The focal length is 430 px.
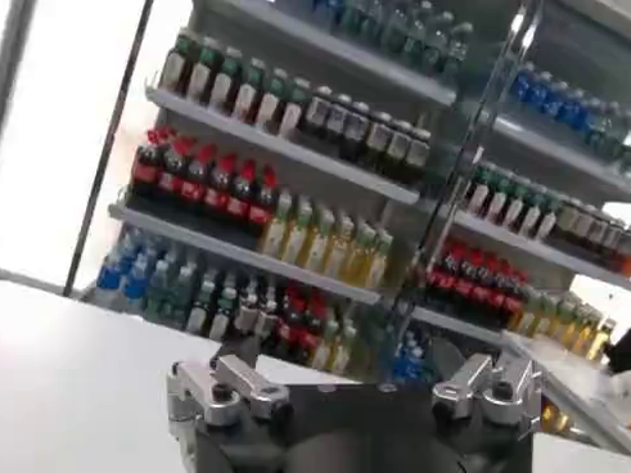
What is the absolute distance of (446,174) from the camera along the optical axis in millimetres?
1272

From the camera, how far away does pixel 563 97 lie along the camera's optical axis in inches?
57.91

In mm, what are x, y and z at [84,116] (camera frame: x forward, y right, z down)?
(1789, -967, -502)

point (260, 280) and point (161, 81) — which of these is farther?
point (260, 280)

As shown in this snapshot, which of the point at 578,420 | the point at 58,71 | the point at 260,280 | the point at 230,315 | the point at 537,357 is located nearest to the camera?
the point at 578,420

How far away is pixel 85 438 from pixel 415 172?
1258mm

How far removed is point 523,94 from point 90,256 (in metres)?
1.74

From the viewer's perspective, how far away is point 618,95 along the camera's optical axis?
1.74 m

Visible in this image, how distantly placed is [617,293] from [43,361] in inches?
85.38

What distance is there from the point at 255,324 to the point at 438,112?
3.125 ft

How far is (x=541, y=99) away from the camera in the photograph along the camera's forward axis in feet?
4.77

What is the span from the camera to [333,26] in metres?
1.33

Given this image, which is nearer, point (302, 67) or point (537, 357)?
point (537, 357)

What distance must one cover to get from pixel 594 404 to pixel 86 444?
3.628 ft

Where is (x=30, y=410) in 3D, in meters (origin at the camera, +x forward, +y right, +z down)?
(0.372, -0.250, 0.153)

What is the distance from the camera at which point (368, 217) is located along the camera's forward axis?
5.734 feet

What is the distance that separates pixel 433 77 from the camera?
139.5 centimetres

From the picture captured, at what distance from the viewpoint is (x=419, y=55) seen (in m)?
1.37

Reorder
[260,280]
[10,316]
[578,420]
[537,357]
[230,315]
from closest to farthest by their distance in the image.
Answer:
[10,316], [578,420], [537,357], [230,315], [260,280]

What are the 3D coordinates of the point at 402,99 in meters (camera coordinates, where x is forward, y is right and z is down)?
(1.526, 0.315, -0.492)

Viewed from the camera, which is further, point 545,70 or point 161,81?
point 545,70

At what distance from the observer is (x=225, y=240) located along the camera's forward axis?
4.299ft

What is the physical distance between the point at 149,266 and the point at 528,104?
1.39 m
